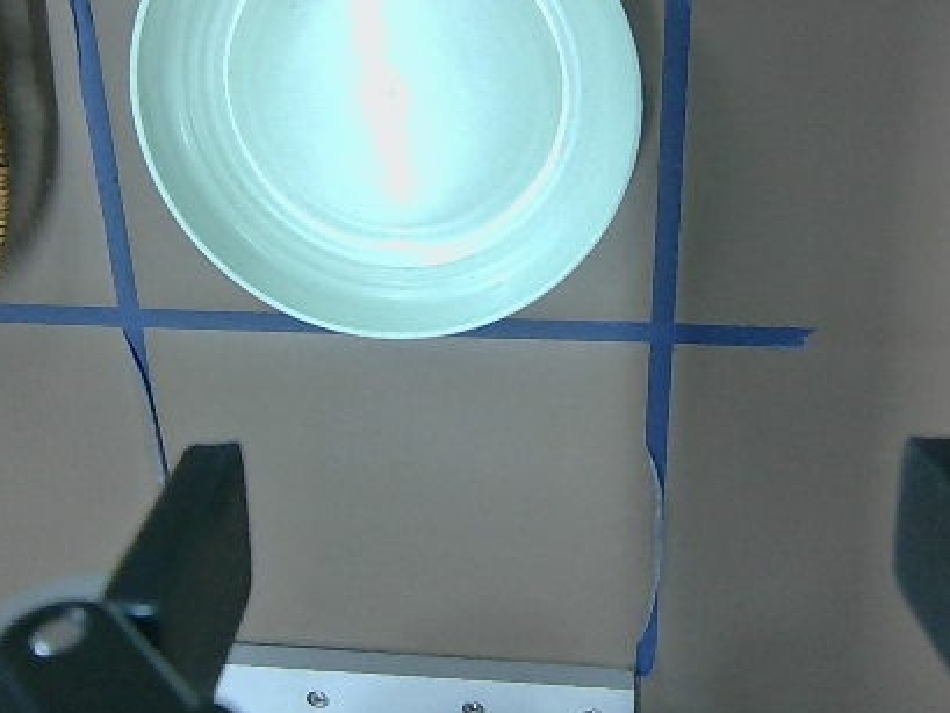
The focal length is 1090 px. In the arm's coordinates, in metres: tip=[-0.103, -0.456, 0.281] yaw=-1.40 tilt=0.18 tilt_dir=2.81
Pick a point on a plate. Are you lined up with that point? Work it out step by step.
Plate: pixel (386, 91)
Going straight down, the gripper lands at: (598, 53)
Error right in the image ~ -0.082 m
Error up in the image ~ -0.017 m
Image right, in the arm's axes = (cos(yaw), sin(yaw)) = (cos(-1.40), sin(-1.40)) = (0.170, -0.985)
Image up, in the arm's axes = (-sin(yaw), cos(yaw)) = (0.985, 0.170)
Move = error right * image right + error up * image up = -0.082 * (0.170, -0.985) + (-0.017) * (0.985, 0.170) = (-0.031, 0.078) m
New position = tip + move = (-0.103, -0.456) + (-0.031, 0.078) = (-0.134, -0.378) m
Distance to move = sqrt((-0.031)**2 + 0.078**2) = 0.084 m
Lined up (within 0.02 m)? 0.084 >= 0.02, so no
